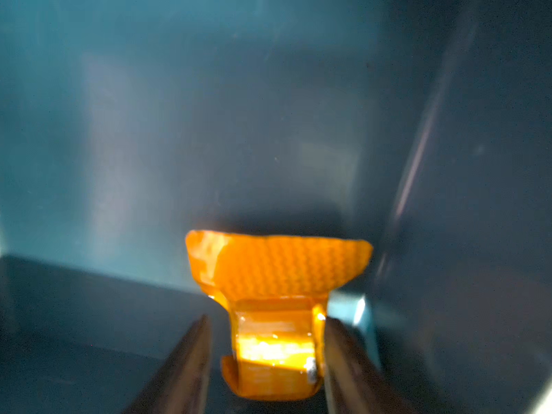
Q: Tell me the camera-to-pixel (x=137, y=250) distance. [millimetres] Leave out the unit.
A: 107
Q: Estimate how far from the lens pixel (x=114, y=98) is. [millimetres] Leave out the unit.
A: 88
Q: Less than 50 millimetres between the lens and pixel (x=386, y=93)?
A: no
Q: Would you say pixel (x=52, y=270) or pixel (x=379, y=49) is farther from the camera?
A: pixel (x=52, y=270)
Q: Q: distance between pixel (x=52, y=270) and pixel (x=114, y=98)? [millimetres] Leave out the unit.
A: 85
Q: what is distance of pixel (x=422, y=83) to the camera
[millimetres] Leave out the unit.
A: 90
